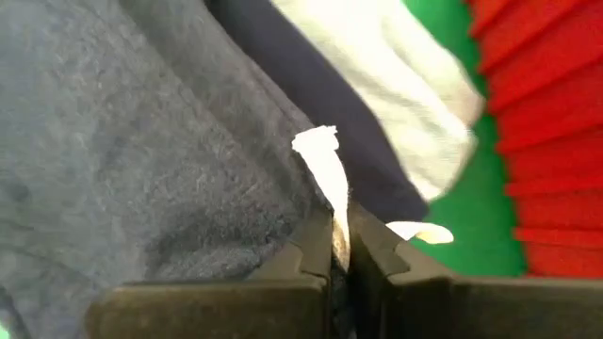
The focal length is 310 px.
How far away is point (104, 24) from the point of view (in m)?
0.130

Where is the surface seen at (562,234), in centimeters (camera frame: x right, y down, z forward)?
(15.5, 3.8, 18.2)

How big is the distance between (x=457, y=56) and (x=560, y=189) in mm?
129

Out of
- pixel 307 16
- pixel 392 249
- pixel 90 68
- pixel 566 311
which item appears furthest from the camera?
pixel 307 16

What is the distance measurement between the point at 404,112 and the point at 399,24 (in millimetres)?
58

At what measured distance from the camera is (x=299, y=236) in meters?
0.077

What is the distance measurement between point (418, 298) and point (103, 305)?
0.042m

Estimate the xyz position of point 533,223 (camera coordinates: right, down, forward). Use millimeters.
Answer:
(156, 36, 207)

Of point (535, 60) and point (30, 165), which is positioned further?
point (535, 60)

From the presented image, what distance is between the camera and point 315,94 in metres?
0.165

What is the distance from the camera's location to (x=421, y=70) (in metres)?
0.191

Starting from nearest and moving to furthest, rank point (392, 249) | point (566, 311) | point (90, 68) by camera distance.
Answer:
point (566, 311), point (392, 249), point (90, 68)

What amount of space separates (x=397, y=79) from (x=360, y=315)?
13.3 centimetres

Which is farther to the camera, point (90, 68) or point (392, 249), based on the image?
point (90, 68)

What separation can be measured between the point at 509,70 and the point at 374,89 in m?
0.112

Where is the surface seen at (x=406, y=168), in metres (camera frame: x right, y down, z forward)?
(0.058, -0.001, 0.172)

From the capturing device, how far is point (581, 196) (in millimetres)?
169

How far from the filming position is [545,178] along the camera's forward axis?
19.0 centimetres

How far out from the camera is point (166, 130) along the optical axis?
13.3 cm

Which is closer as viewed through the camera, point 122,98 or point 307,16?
point 122,98

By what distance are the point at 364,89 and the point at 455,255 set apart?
0.139 meters

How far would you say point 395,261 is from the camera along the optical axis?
65 millimetres

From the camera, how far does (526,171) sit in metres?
0.207
